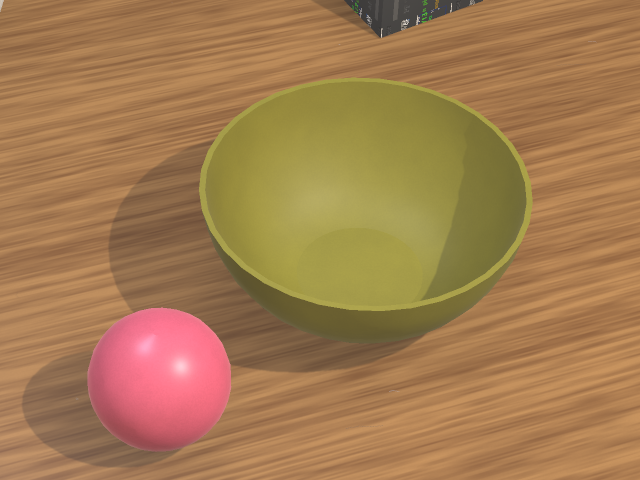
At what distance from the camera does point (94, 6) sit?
1007 mm

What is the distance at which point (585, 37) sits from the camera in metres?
1.00

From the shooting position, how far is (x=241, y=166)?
0.85 metres

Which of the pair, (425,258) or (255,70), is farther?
(255,70)

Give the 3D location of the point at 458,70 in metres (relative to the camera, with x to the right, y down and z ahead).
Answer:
(0.083, -0.101, 0.975)

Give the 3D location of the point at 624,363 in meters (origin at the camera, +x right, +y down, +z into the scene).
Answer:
(0.153, 0.062, 0.821)

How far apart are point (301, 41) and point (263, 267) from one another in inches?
7.85

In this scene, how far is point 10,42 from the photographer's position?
0.98 m

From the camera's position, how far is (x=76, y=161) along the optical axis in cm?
91.1

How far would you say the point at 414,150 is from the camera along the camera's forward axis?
0.88 metres

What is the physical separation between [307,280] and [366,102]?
10.1 centimetres

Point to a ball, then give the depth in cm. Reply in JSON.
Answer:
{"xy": [159, 379], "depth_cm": 72.9}

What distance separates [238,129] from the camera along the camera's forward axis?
0.84 m

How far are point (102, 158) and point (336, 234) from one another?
143mm

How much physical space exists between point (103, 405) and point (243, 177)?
165 mm

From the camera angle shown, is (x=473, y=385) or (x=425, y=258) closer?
(x=473, y=385)

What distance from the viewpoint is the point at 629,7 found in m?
1.02

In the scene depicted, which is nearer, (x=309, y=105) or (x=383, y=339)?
(x=383, y=339)
